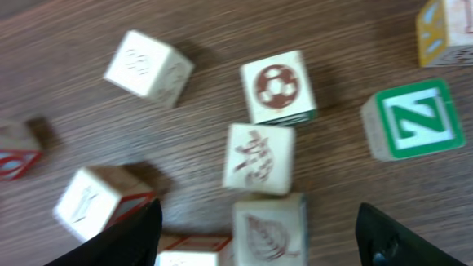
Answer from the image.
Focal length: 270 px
How much farther forward along the tool axis is the small pale cube at (276, 82) than the fingertips?
=> approximately 53 mm
Which horizontal and vertical shift centers the end effector on the yellow-printed cube at (470, 15)?
=> right: 93 mm and up: 64 mm
Is the target, the teal-printed cube at (408, 113), left or right of where the fingers are?
=> right
The gripper needs to line up with the small pale cube at (276, 82); what side-to-side move does that take?
=> right: 8 mm
What's the hand-relative offset to the pale wooden cube at (149, 70)?
=> left: 59 mm, up: 35 mm and forward: 68 mm
how far up or down should you move the gripper, in its own frame, to line up on the teal-printed cube at (408, 113)?
=> up: 25 mm
What is the forward (approach-axis) distance from the jaw tips to the yellow-printed cube at (470, 15)?
=> approximately 53 mm
Along the line the hand is pointing, how far ahead of the fingertips does the teal-printed cube at (408, 113) lie?
=> approximately 34 mm
